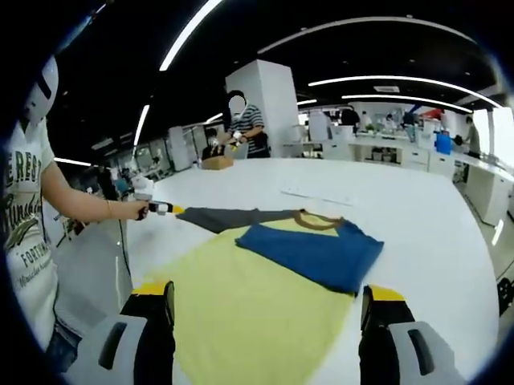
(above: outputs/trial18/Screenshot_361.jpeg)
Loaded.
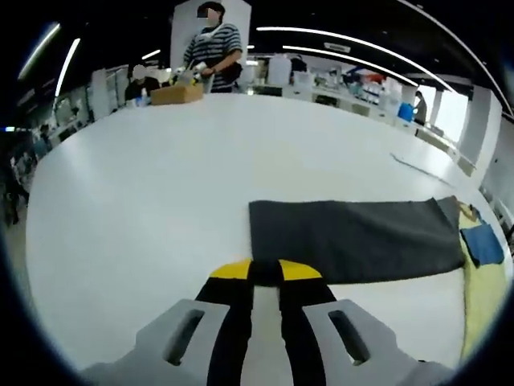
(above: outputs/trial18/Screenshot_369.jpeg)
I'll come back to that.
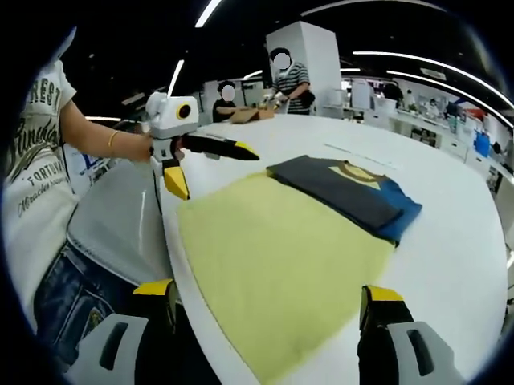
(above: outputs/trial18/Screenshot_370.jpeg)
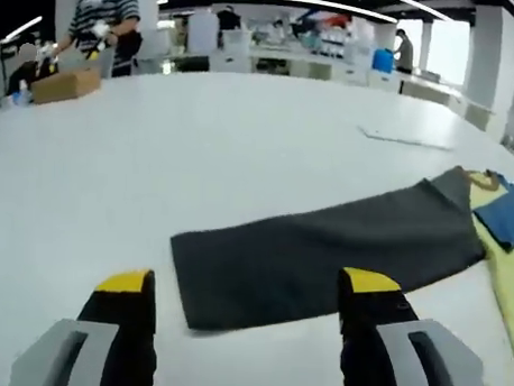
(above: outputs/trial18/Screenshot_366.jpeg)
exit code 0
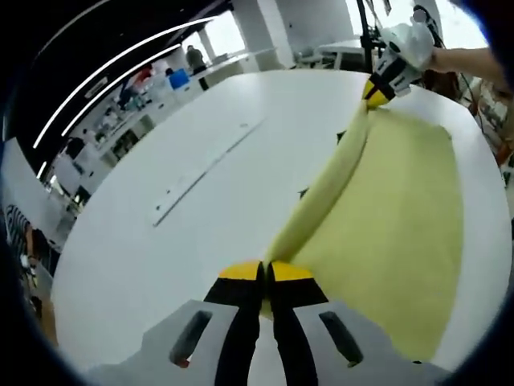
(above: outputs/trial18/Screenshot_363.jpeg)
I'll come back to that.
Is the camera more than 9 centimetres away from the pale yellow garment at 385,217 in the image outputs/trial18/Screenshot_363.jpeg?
yes

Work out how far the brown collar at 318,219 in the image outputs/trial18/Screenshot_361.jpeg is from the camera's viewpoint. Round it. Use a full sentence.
From where the picture was taken, the brown collar at 318,219 in the image outputs/trial18/Screenshot_361.jpeg is about 41 centimetres away.

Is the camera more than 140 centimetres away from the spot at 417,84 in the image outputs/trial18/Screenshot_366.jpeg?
yes

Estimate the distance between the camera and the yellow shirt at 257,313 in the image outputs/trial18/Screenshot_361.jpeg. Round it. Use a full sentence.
The yellow shirt at 257,313 in the image outputs/trial18/Screenshot_361.jpeg appears at a camera distance of 21 centimetres.

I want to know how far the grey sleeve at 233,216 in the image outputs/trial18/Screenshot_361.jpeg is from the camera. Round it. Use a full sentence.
The image puts the grey sleeve at 233,216 in the image outputs/trial18/Screenshot_361.jpeg at a depth of 52 centimetres.

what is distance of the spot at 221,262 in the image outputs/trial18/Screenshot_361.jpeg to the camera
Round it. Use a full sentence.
From where the picture was taken, the spot at 221,262 in the image outputs/trial18/Screenshot_361.jpeg is about 33 centimetres away.

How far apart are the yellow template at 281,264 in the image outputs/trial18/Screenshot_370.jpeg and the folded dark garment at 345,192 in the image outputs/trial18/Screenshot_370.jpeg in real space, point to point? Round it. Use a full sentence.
The estimated distance from the folded dark garment at 345,192 in the image outputs/trial18/Screenshot_370.jpeg to the yellow template at 281,264 in the image outputs/trial18/Screenshot_370.jpeg is 20 centimetres.

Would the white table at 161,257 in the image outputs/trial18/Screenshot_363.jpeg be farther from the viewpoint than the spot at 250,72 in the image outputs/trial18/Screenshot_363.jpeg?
no

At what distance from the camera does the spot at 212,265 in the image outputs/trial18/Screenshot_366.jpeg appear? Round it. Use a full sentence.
Relative to the camera, the spot at 212,265 in the image outputs/trial18/Screenshot_366.jpeg sits at a depth of 17 centimetres.

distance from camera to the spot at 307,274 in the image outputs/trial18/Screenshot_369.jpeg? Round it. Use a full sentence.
The camera's distance to the spot at 307,274 in the image outputs/trial18/Screenshot_369.jpeg comes out to 9 centimetres.

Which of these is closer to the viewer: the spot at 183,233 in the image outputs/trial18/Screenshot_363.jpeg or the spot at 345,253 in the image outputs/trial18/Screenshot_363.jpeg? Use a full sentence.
Between the spot at 183,233 in the image outputs/trial18/Screenshot_363.jpeg and the spot at 345,253 in the image outputs/trial18/Screenshot_363.jpeg, the one more in the foreground is the spot at 345,253 in the image outputs/trial18/Screenshot_363.jpeg.

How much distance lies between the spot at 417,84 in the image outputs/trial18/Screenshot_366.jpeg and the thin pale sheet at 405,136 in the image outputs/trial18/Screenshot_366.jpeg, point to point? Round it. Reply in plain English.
Straight-line distance, the spot at 417,84 in the image outputs/trial18/Screenshot_366.jpeg to the thin pale sheet at 405,136 in the image outputs/trial18/Screenshot_366.jpeg: 256 centimetres.

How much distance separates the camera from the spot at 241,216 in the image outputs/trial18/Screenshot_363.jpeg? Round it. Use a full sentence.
As far as I can tell, the spot at 241,216 in the image outputs/trial18/Screenshot_363.jpeg is 19 centimetres from the camera.

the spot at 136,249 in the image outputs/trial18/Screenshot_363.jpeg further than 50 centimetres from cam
no

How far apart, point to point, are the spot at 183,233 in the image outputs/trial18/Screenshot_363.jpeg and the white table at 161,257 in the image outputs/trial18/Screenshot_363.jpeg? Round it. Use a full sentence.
The vector from the spot at 183,233 in the image outputs/trial18/Screenshot_363.jpeg to the white table at 161,257 in the image outputs/trial18/Screenshot_363.jpeg has a length of 5 centimetres.

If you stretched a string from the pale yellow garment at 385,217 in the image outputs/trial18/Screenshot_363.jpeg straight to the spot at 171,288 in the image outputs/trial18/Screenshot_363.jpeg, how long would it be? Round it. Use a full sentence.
The pale yellow garment at 385,217 in the image outputs/trial18/Screenshot_363.jpeg and the spot at 171,288 in the image outputs/trial18/Screenshot_363.jpeg sit about 24 centimetres from each other.

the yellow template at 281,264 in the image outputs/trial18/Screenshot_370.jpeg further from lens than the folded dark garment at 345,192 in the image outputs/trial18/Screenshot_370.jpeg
no

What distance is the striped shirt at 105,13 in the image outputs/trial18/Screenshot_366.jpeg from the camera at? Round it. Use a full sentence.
The striped shirt at 105,13 in the image outputs/trial18/Screenshot_366.jpeg sits 76 centimetres from the camera.

